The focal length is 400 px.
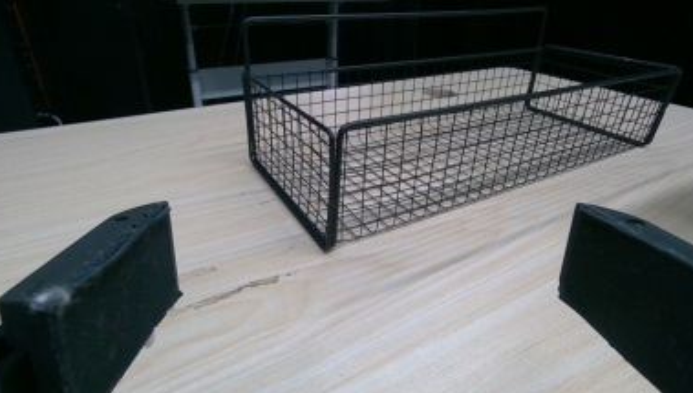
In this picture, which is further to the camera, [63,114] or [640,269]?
[63,114]

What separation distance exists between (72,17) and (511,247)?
5.511 feet

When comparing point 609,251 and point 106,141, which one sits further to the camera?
point 106,141

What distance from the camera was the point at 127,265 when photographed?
6.4 centimetres

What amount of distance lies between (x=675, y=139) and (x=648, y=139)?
0.143 feet

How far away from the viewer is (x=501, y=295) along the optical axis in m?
0.215

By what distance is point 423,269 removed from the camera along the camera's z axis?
23.1cm

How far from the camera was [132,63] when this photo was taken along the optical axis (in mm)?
1468

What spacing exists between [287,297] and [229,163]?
17.8cm

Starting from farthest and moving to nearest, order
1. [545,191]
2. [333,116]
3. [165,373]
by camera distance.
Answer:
[333,116] > [545,191] > [165,373]

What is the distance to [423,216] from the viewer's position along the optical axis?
280mm

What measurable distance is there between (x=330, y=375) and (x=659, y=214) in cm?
27.1

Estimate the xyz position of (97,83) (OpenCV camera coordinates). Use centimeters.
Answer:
(-94.9, -43.2, 146.4)

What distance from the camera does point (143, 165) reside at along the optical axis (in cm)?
33.9

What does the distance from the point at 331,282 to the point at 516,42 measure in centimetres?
105.4

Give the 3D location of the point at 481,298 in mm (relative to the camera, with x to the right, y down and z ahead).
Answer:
(71, 54, 212)

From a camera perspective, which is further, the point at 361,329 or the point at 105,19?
the point at 105,19

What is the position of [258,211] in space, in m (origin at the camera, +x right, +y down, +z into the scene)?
(-0.062, 0.010, 0.280)

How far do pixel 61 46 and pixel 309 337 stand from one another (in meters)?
1.686

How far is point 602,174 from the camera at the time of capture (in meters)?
0.348

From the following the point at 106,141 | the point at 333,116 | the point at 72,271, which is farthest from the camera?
the point at 333,116

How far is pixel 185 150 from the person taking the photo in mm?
370

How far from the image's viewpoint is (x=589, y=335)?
19.3 centimetres
